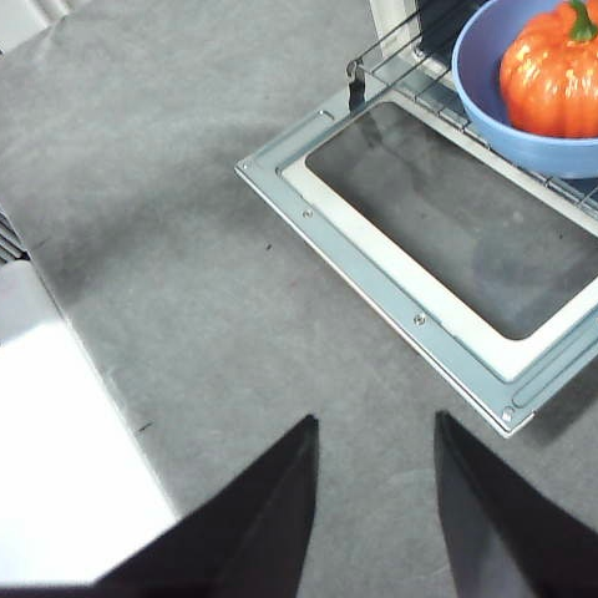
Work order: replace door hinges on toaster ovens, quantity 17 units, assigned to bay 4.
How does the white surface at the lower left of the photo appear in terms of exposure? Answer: Overexposed
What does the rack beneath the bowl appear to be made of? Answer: Metal wire
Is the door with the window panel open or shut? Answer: Open
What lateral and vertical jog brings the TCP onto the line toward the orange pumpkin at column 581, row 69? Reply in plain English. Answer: Move 4.0 inches to the right and 3.0 inches up to align with the orange pumpkin at column 581, row 69.
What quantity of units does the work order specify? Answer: 17 units
